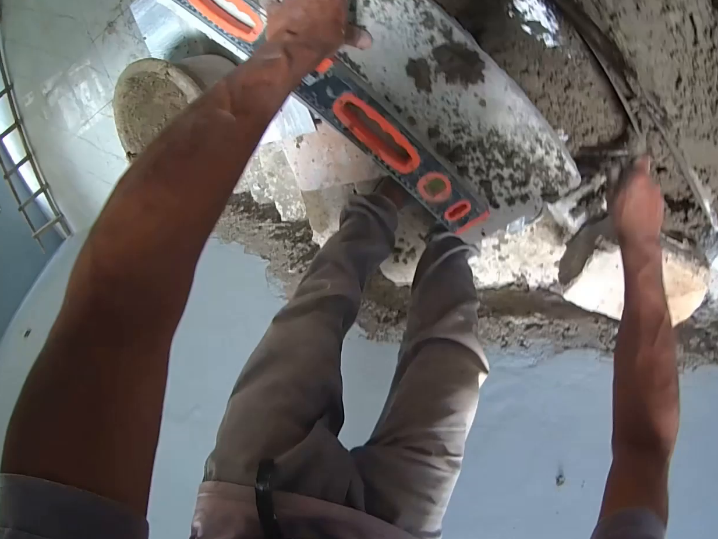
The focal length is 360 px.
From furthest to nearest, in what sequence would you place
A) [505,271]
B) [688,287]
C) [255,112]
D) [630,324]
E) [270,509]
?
1. [505,271]
2. [688,287]
3. [270,509]
4. [630,324]
5. [255,112]

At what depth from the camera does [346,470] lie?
412 millimetres

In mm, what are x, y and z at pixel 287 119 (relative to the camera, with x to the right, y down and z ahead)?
(-139, -276, 616)

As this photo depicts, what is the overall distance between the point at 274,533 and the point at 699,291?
87.5cm

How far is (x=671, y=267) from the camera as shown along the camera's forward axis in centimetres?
47.4

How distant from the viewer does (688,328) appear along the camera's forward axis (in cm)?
62.3

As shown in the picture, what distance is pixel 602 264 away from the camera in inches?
20.94

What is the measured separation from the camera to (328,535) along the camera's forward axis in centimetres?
36.1

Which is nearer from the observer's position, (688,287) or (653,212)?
(653,212)

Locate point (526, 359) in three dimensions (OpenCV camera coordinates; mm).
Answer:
(390, 212, 755)

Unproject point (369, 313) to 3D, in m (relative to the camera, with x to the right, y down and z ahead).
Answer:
(0.029, 0.125, 1.025)

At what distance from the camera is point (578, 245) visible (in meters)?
0.602

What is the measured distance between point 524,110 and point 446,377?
15.00 inches

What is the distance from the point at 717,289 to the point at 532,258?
1.902 feet

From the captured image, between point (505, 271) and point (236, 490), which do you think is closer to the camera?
point (236, 490)

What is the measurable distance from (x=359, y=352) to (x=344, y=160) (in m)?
0.487

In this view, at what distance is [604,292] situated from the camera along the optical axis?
22.50 inches

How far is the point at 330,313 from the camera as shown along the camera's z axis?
0.561m

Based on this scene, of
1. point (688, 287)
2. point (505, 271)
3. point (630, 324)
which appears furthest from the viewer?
point (505, 271)

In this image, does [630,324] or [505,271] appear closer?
[630,324]

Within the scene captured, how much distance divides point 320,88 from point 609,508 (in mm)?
516

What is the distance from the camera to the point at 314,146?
0.683 metres

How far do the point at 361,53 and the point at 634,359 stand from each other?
1.462 feet
